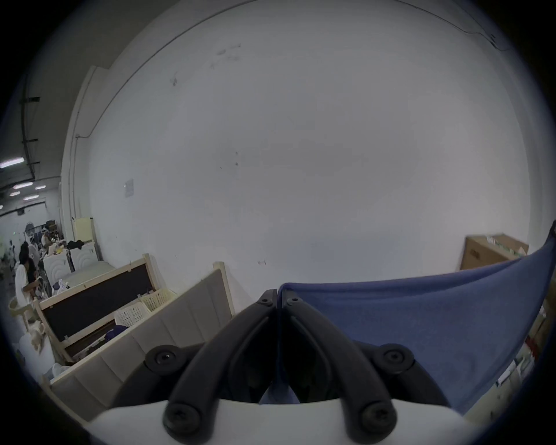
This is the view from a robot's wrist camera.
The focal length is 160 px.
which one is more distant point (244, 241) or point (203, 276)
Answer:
Point (203, 276) is more distant.
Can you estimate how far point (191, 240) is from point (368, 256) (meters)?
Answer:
Best guess: 1.079 meters.
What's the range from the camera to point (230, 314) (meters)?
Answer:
It's 0.958 meters away.
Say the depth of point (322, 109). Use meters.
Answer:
Somewhere near 0.658 meters.
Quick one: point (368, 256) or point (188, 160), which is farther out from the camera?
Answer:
Point (188, 160), it's more distant.
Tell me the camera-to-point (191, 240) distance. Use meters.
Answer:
I'd estimate 1.017 meters.
